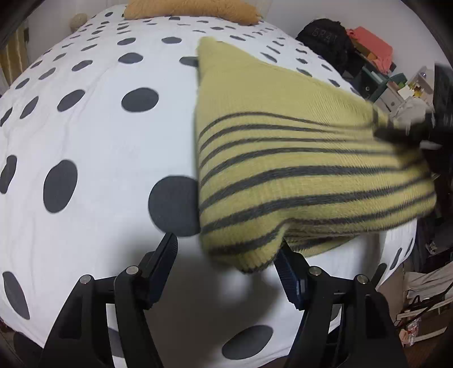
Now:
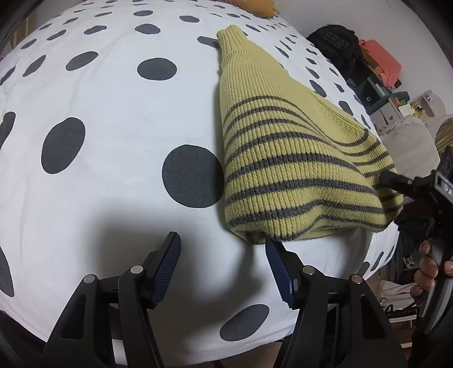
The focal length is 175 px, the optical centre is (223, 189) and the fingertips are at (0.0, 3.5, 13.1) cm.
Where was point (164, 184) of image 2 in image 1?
[150, 216]
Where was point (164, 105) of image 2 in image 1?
[147, 138]
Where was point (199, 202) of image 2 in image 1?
[184, 232]
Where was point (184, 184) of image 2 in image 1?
[169, 215]
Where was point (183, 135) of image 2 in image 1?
[166, 166]
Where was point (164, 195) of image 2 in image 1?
[151, 226]
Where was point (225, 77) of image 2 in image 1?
[200, 99]
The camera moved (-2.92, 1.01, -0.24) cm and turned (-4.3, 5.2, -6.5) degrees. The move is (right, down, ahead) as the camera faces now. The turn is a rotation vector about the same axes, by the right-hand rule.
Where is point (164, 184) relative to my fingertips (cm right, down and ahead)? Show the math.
In image 1: (150, 216)
Lens distortion: too large to triangulate
Estimated depth ≈ 13.9 cm
Right of the camera ≈ -4.9 cm
Down from the camera ≈ -0.4 cm
From the fingertips = (right, down, depth) - fingertips = (-4.9, -0.4, 13.9) - (0.0, 3.5, 13.1) = (-4.9, -3.9, 0.8) cm
Would closing now pinch that exact spot? no
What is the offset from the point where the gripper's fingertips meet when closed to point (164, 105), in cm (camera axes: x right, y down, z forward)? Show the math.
In image 1: (147, 138)
Lens distortion: significant, but it mostly cancels in the depth
Corrected for the turn = (147, 138) rotated by (4.3, -5.2, 6.5) degrees = (132, 111)
Shift in x = 132 - 164 = -32 px
Pixels from centre = 132 - 223 = -91 px
Depth = (focal length * move right - pixels from centre * move ahead) / shift = (175 * (-2.92) - (-91) * (-0.24)) / (-32) = (-511 - 21.84) / (-32) = -532.84 / (-32) = 16.7 cm
Right of the camera ≈ -6.4 cm
Down from the camera ≈ -9.1 cm
From the fingertips = (right, down, depth) - fingertips = (-6.4, -9.1, 16.7) - (0.0, 3.5, 13.1) = (-6.4, -12.6, 3.6) cm
Would closing now pinch that exact spot? no
